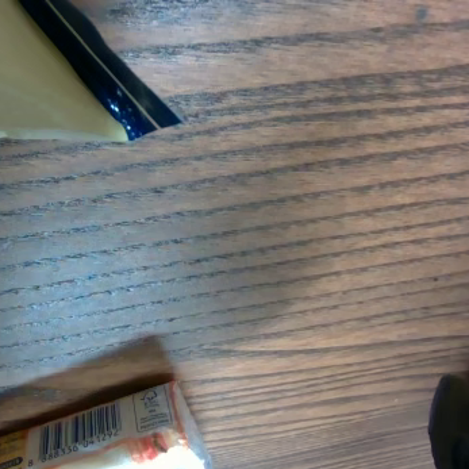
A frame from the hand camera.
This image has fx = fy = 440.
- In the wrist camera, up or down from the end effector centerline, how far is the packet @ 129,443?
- down: 3.4 centimetres
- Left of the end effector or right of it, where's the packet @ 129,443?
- left
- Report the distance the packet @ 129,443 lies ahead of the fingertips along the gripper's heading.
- roughly 1.6 centimetres
